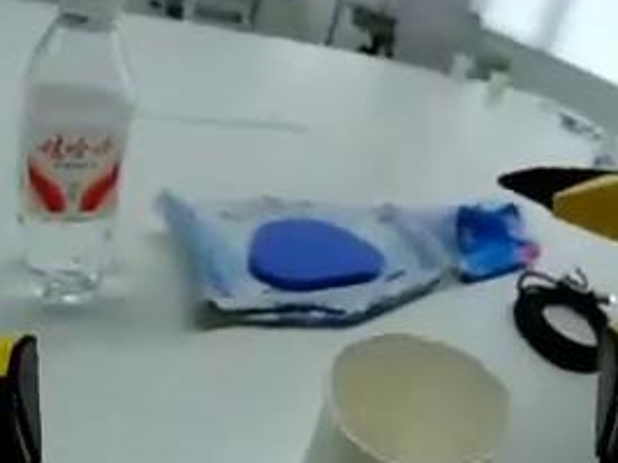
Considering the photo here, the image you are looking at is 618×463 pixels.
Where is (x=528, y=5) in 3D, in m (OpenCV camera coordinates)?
(1.256, -1.213, 2.351)

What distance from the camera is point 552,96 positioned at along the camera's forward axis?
2.328m

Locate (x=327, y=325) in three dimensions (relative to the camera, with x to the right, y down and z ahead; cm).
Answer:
(1.2, 6.1, 31.4)

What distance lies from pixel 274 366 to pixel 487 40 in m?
2.831

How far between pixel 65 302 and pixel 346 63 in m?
1.001

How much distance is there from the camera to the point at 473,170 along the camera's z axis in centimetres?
68.2

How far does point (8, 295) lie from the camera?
240 millimetres

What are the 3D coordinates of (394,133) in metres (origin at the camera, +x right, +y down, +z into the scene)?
(0.131, -0.148, 0.732)

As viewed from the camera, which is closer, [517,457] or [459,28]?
[517,457]

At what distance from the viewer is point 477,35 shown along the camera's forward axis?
5.448ft

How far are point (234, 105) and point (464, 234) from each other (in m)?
0.348

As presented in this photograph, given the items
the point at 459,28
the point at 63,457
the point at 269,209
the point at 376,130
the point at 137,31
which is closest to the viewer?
the point at 63,457

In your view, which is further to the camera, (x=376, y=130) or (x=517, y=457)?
(x=376, y=130)

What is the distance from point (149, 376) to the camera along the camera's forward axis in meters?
0.235

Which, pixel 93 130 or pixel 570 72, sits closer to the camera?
pixel 93 130

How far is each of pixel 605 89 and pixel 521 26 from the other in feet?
2.099

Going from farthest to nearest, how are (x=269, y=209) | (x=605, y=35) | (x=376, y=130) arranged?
(x=605, y=35) > (x=376, y=130) > (x=269, y=209)

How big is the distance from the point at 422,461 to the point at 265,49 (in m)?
0.949

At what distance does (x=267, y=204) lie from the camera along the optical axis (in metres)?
0.394

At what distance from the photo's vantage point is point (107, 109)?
0.204 m

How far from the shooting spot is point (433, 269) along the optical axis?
1.260 feet

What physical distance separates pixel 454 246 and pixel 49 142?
0.332m

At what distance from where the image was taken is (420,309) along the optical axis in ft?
1.169
